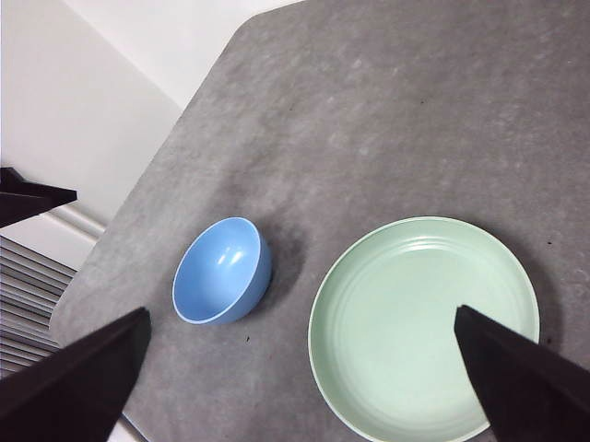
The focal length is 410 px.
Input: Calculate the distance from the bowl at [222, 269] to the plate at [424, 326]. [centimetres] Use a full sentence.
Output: In the real scene, the bowl at [222, 269] and the plate at [424, 326] are separated by 27.4 centimetres, point to point.
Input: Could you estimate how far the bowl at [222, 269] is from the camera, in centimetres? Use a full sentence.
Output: The bowl at [222, 269] appears at a camera distance of 54.0 centimetres.
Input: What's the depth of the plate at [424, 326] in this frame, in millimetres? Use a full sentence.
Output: In camera coordinates, the plate at [424, 326] has a depth of 367 millimetres.
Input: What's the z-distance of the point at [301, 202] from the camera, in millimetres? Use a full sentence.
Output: From the lens, the point at [301, 202] is about 545 millimetres away.
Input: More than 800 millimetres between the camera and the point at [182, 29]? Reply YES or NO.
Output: YES
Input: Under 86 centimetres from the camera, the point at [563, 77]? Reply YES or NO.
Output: YES
